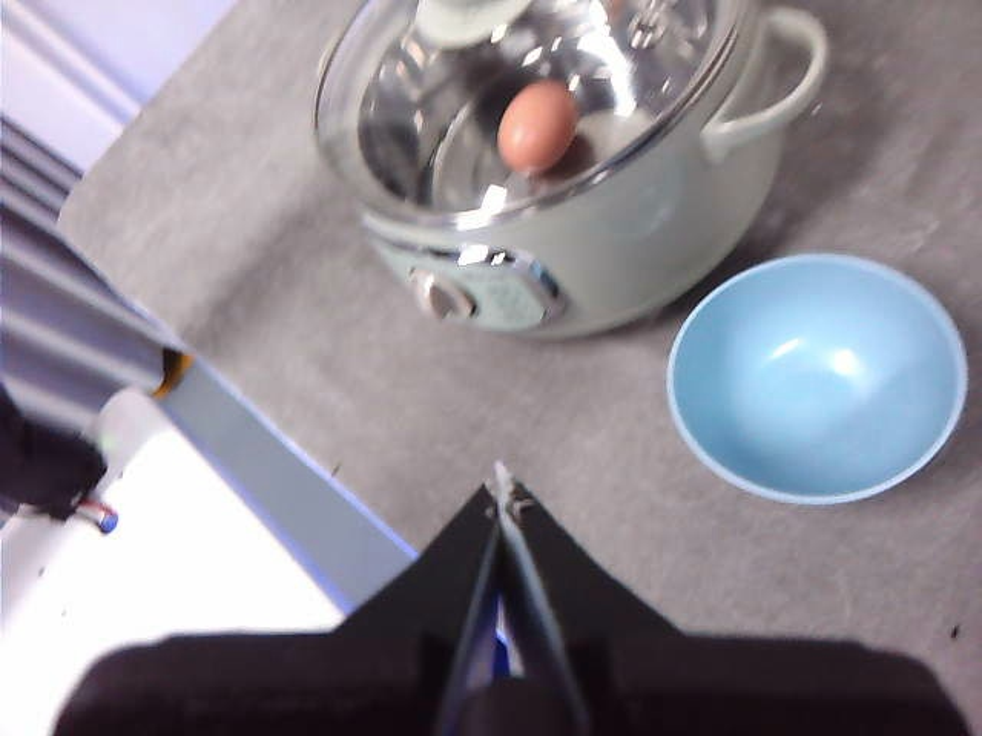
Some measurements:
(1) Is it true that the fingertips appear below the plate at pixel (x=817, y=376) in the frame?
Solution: Yes.
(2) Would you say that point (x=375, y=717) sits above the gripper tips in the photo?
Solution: No.
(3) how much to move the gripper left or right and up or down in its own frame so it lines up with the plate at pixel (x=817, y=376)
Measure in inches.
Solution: You'd move 6.2 in to the right and 2.3 in down.
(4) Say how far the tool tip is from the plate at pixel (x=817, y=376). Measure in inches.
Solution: It's 10.6 in.
